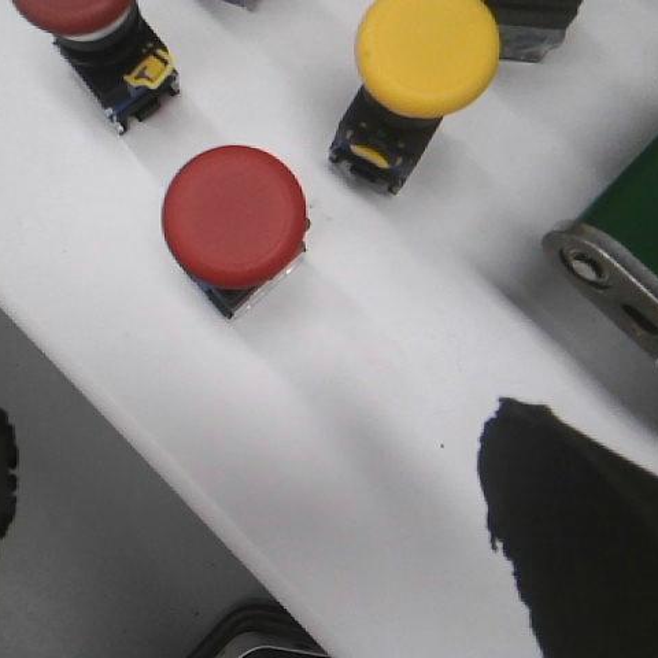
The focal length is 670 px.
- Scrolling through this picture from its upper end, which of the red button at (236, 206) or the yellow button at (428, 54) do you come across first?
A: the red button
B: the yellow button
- B
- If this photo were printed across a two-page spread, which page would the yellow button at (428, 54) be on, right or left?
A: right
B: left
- A
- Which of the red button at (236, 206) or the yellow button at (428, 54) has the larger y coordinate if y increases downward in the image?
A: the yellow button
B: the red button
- B
